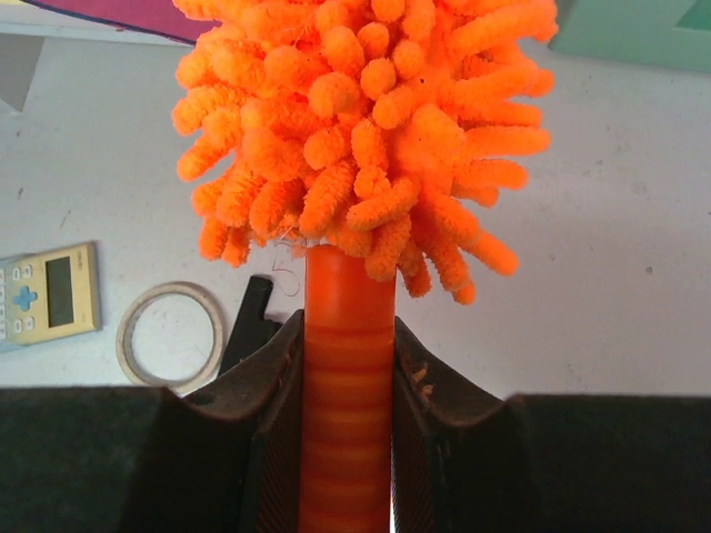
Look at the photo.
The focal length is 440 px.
Depth reading at the surface at <216, 203>? Tell me briefly.
Answer: Looks like 3.9 inches.
Which has the larger depth value, the surface at <146, 54> or the surface at <522, 260>? Answer in a sentence.
Answer: I'd go with the surface at <146, 54>.
how far is the surface at <572, 60> from the surface at <522, 260> in real life
Answer in a sentence.
Answer: They're about 7.7 inches apart.
How far apart, point to point, are the surface at <608, 240> and the surface at <561, 27>? Tell me briefly.
Answer: Approximately 7.3 inches.
